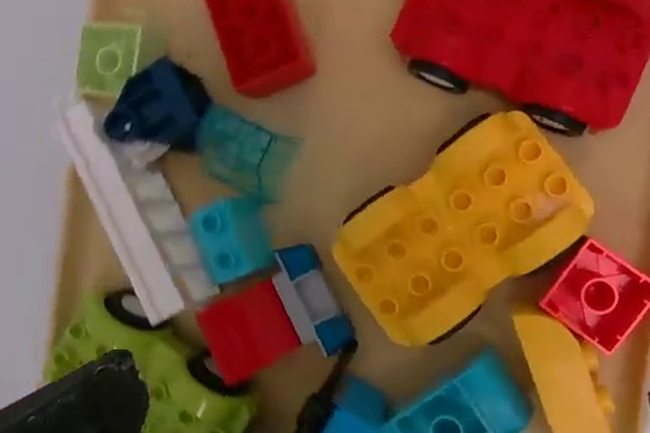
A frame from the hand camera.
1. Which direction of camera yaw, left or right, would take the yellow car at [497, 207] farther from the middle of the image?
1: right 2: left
2
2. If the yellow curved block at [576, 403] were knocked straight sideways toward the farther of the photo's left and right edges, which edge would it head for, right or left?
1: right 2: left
2
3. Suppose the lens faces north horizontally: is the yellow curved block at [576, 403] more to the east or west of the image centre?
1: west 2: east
2
